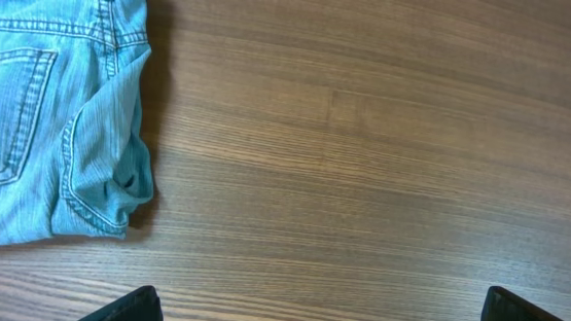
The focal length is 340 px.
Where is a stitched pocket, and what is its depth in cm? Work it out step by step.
Location: (23, 65)
Endpoints: (25, 48), (25, 159)
Apparent span = 159 - 48 = 111 px
True span ≈ 8.6 cm
Distance = focal length · true span / apparent span = 340 · 8.6 / 111 = 26.3 cm
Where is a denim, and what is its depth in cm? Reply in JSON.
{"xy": [73, 179], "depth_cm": 23.0}
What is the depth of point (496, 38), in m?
0.432
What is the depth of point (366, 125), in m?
0.358
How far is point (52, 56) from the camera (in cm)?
25.9
